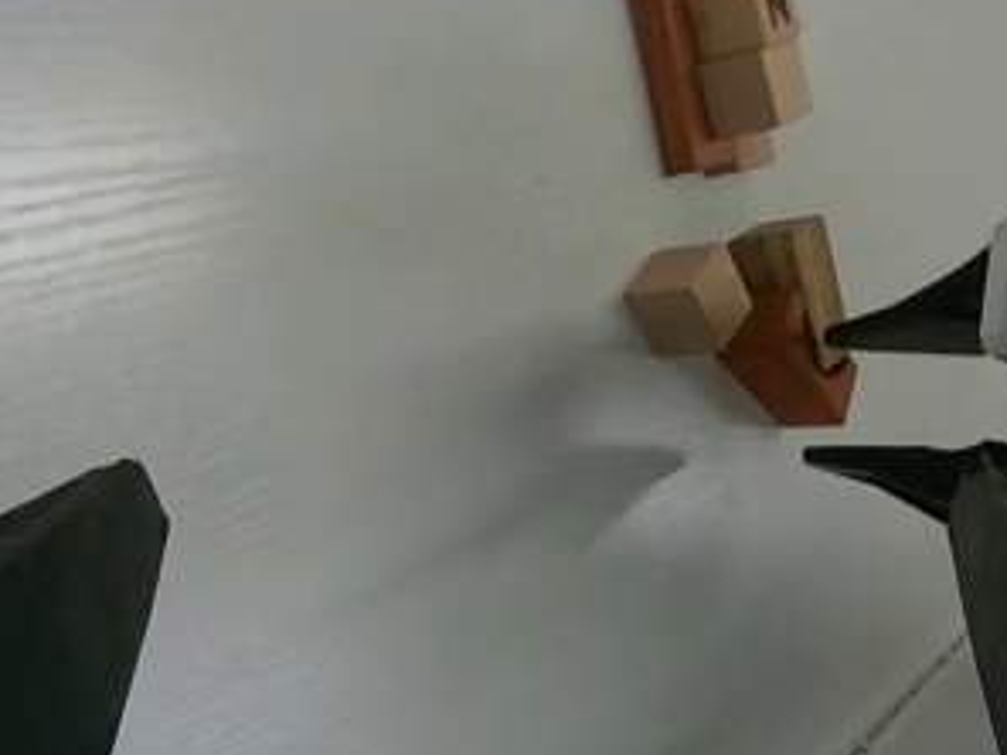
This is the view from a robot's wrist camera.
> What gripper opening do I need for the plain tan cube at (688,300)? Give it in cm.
4 cm.
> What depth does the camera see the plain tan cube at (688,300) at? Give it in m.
0.47 m.
